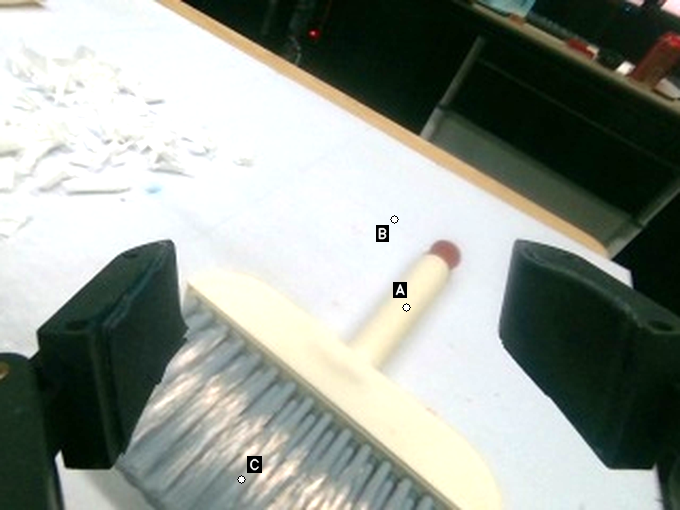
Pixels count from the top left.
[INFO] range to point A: 0.287 metres
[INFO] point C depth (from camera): 0.170 metres
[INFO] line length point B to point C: 0.235 metres
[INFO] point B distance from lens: 0.362 metres
